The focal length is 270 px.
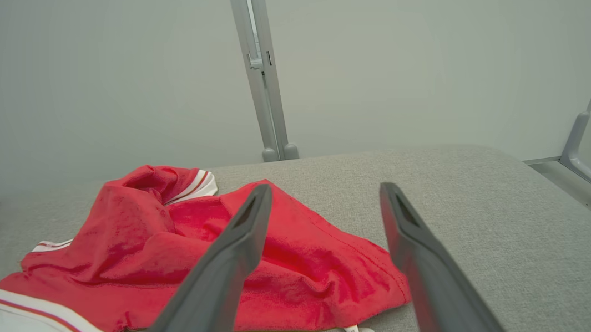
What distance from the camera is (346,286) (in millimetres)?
230

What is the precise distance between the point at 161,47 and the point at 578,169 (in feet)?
4.040

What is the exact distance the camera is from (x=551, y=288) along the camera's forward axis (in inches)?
8.70

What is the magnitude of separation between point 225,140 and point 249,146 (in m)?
0.062

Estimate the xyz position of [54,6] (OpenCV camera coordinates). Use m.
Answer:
(-0.488, -0.324, 0.562)

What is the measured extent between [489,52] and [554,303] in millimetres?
554

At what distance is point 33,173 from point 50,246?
609 mm

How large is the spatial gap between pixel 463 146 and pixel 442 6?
30.4 cm

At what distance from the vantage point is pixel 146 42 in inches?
23.45

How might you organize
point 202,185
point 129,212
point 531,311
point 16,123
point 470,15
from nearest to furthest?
point 531,311, point 129,212, point 202,185, point 470,15, point 16,123

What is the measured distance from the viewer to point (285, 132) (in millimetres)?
686

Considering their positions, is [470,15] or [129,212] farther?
[470,15]

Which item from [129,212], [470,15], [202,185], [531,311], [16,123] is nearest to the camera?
[531,311]

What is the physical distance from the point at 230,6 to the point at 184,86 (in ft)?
0.667

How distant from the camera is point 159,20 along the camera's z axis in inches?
22.49

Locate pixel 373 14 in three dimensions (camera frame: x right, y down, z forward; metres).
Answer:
(0.160, -0.311, 0.547)

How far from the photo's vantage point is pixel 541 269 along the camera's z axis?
23.7cm

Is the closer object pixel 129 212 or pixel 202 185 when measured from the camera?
pixel 129 212

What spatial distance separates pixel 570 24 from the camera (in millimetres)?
525

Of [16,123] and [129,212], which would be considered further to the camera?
[16,123]

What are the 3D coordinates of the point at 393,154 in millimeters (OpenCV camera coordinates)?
(165, -19, 450)

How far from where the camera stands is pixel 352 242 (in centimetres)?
26.7

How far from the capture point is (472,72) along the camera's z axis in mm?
589
